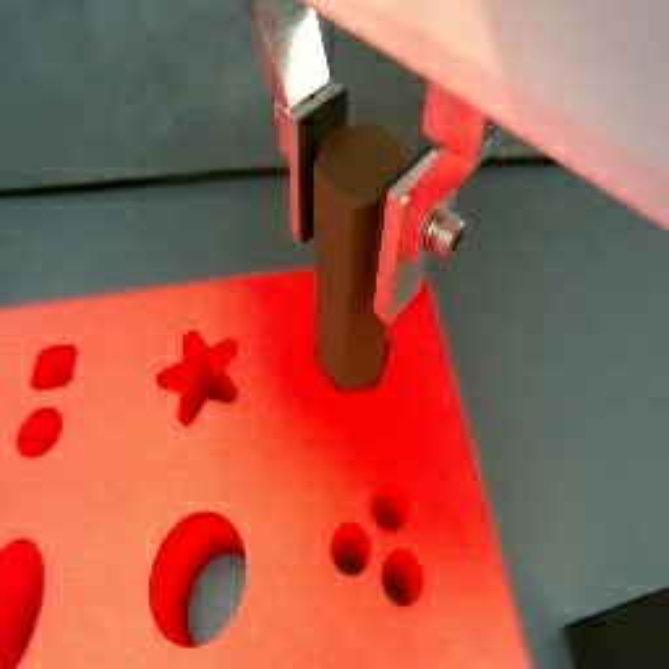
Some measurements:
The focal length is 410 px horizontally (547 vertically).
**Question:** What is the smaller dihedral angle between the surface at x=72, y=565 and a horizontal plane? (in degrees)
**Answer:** 1

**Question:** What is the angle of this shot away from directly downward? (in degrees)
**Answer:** 36

